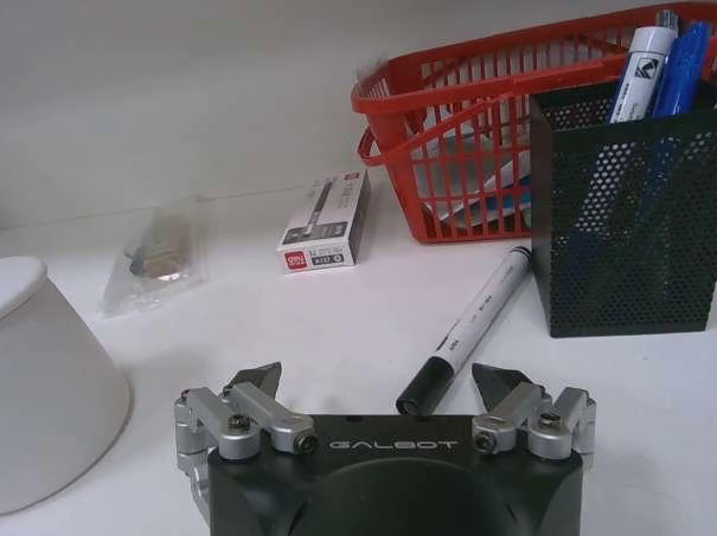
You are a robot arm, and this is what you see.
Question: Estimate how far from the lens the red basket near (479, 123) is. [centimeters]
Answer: 27.4 cm

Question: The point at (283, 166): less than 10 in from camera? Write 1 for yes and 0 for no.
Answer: 0

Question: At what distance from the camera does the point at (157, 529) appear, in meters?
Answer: 0.195 m

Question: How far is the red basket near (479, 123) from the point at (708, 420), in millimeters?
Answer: 185 mm

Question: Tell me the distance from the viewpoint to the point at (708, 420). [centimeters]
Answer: 18.5 cm

